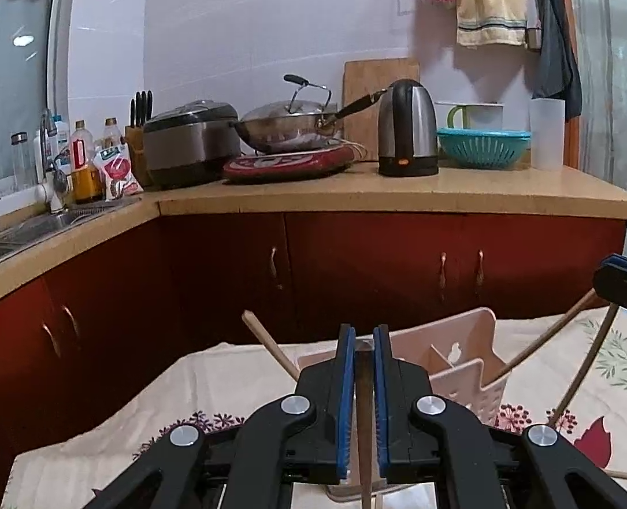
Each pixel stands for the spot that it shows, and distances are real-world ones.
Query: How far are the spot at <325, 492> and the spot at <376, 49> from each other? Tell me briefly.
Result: Somewhere around 1216mm.
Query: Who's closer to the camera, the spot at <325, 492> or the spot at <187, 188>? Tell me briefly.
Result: Looks like the spot at <325, 492>.
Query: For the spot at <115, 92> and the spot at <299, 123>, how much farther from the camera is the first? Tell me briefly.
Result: Close to 358mm.
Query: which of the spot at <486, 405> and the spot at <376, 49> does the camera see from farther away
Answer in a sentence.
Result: The spot at <376, 49> is the more distant one.
